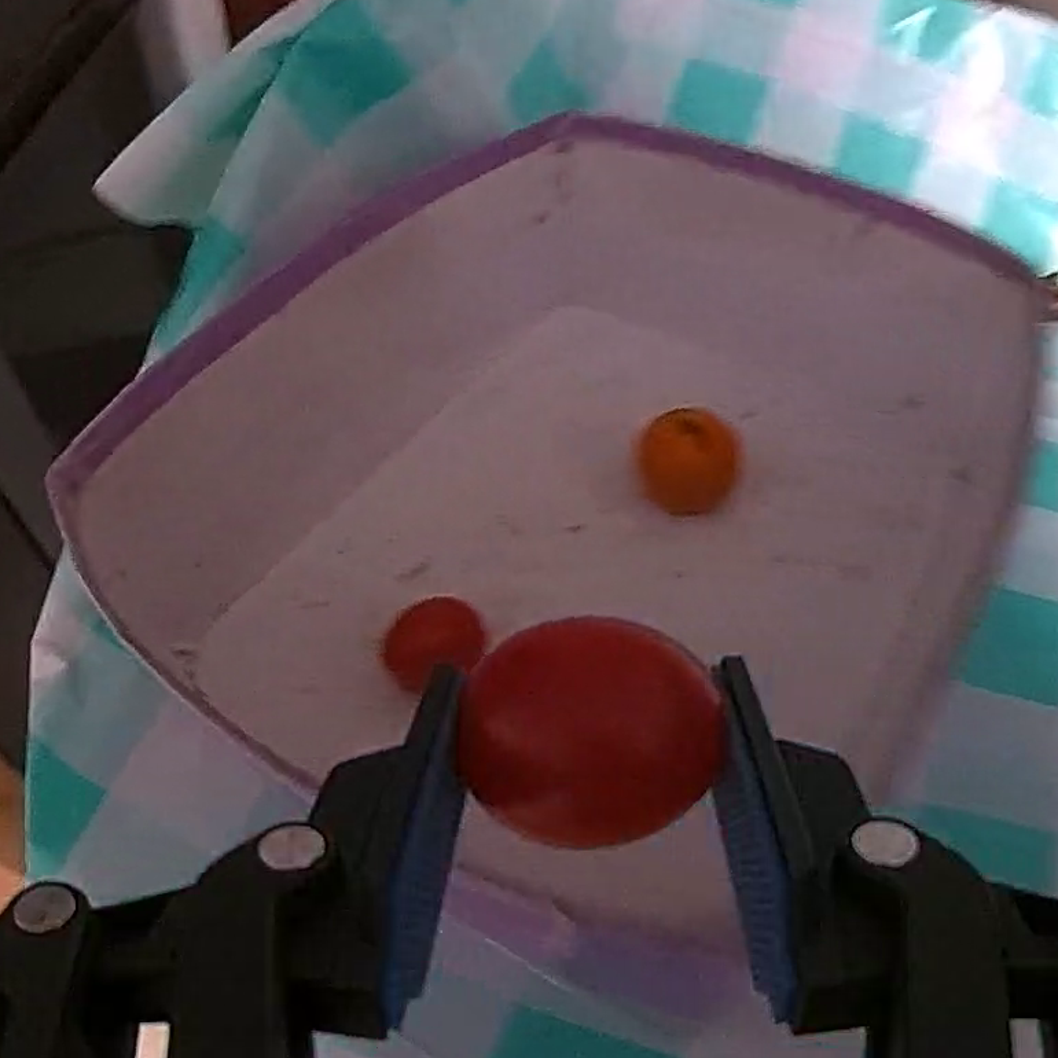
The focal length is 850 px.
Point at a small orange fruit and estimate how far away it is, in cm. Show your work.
Location: (687, 463)
Endpoints: (687, 407), (687, 517)
Apparent span = 517 - 407 = 110 px
Actual span: about 4.6 cm
Depth = focal length * actual span / apparent span = 850 * 4.6 / 110 = 35.5 cm
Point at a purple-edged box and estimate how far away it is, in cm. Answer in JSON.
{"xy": [873, 223], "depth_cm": 35.6}
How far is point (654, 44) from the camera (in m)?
0.516
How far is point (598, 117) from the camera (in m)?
0.385
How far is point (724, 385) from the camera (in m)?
0.428
